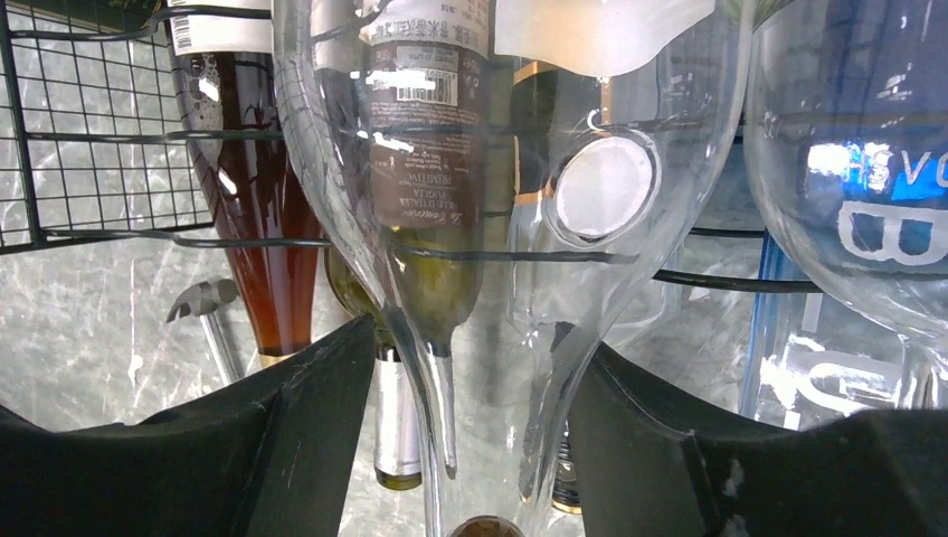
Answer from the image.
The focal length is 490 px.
Operator: The hammer at (208, 295) is the target. Does the wine bottle at (221, 45) need to go farther from the camera or closer to it to reach it? Choose one.
A) farther
B) closer
Robot: A
Operator: Is the straight-line separation between the wine rack at (96, 176) and the gripper's fingertips more than 200 mm?
A) Yes
B) No
Robot: A
Operator: Up or down in the image: which way must the wine bottle at (221, 45) move to reach the wine rack at (96, 176)?
A) down
B) up
Robot: A
